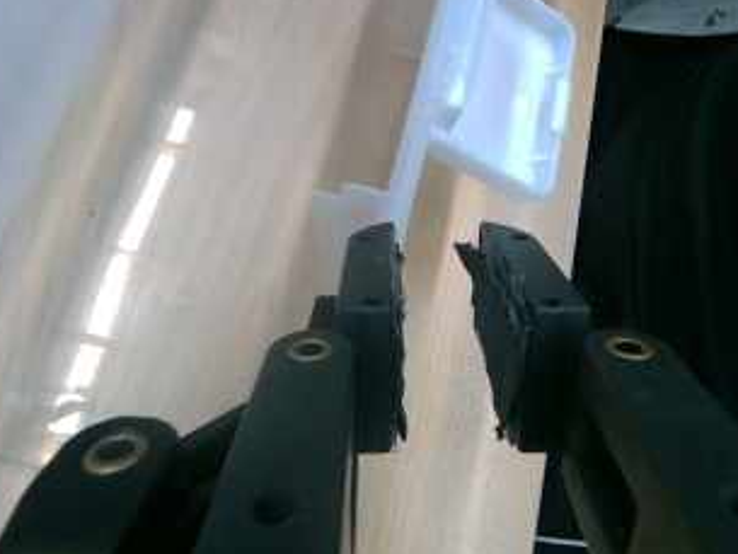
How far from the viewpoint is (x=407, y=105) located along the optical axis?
24.6 centimetres

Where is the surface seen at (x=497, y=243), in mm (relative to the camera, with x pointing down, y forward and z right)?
(-7, 104, 26)

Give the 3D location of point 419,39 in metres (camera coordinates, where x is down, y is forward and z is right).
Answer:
(-0.117, 0.256, 0.025)

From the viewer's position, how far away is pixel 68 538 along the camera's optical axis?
50mm

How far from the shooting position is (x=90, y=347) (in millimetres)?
206

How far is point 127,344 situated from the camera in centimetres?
20.7

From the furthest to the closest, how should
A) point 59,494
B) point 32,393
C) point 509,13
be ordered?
point 32,393 > point 509,13 > point 59,494

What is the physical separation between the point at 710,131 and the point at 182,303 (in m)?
0.26

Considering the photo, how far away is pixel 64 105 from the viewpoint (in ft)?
0.76

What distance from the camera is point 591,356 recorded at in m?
0.07

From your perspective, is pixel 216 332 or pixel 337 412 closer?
pixel 337 412

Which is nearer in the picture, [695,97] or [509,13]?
[509,13]

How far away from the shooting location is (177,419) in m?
0.20

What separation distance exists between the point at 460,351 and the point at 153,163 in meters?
0.15

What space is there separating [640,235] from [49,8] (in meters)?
0.30

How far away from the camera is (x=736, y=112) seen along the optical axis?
9.47 inches

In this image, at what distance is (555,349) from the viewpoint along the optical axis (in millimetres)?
81

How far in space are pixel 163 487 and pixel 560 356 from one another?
5.8 cm

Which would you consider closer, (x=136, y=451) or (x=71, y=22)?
(x=136, y=451)

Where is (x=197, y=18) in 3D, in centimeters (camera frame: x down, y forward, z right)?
(-12.2, 25.0, -8.0)

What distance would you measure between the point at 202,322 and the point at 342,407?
15.9 centimetres

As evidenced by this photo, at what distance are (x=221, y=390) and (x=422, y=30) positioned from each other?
0.19 metres

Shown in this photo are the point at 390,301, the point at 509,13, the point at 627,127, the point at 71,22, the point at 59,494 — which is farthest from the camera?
the point at 627,127
